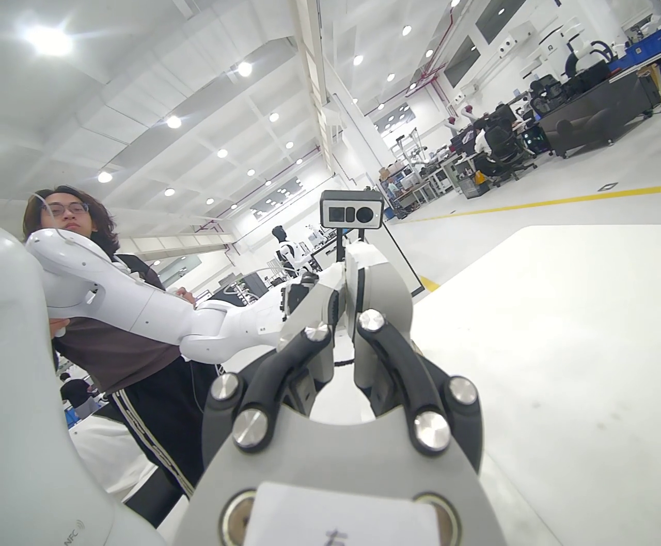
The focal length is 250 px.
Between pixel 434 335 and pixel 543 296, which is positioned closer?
pixel 543 296

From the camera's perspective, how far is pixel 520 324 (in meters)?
0.396

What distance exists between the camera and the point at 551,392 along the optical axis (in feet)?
0.908

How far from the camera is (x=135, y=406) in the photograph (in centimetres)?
71.6

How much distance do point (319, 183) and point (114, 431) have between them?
682.0 centimetres

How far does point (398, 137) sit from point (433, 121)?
1105mm

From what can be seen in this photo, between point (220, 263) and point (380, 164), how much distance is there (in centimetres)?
523.7

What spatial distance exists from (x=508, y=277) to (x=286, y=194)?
7291 mm

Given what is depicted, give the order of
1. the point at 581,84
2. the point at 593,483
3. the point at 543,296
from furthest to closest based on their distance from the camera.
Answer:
the point at 581,84
the point at 543,296
the point at 593,483

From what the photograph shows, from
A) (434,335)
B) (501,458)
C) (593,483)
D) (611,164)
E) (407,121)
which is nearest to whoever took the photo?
(593,483)

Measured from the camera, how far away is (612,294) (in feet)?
1.085

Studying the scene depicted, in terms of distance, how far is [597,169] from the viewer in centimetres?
250.6

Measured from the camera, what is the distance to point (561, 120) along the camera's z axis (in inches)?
125.99

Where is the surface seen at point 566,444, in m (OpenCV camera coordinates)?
(0.217, 0.177, 0.223)

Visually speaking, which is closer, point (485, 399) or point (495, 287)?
point (485, 399)

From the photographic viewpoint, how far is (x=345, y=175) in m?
7.087

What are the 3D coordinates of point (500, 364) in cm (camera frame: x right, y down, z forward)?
(23.1, 14.8, 35.7)

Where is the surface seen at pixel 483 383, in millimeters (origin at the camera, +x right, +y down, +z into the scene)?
(201, 171, 347)

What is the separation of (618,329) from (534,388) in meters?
0.125

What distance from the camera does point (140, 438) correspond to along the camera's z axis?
2.373 ft

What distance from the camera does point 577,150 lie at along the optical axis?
11.570ft

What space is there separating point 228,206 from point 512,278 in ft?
25.957
